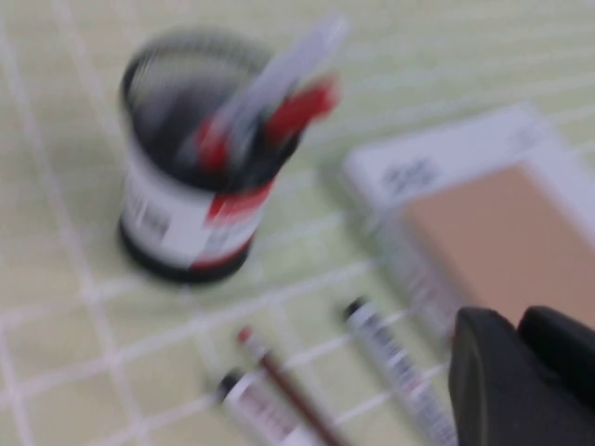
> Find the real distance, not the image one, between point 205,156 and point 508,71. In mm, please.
About 437 mm
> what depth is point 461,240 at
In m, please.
About 0.371 m
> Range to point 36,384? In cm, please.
About 29.2 cm
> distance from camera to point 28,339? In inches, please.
About 11.9 in
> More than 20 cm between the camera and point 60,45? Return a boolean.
True
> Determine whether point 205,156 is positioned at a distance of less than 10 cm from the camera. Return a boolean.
False
